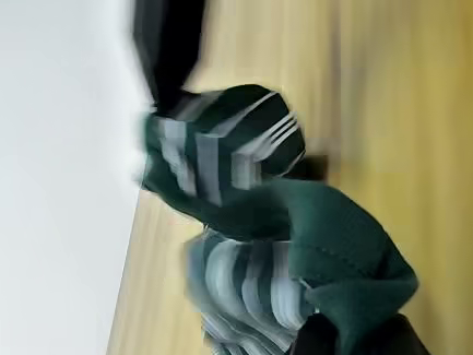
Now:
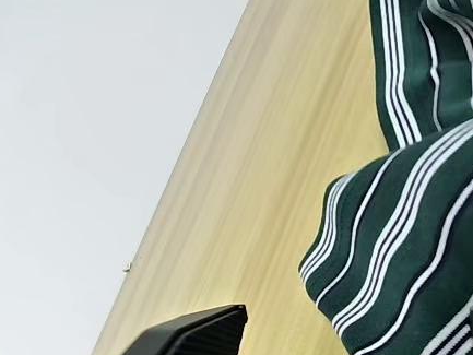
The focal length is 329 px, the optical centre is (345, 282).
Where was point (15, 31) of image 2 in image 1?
out of view
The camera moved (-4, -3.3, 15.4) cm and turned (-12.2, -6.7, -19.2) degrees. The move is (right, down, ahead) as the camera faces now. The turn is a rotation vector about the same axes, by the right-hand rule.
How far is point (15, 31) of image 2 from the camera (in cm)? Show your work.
Same point in image 1: out of view, so can't triangulate
Depth ≈ 45.2 cm
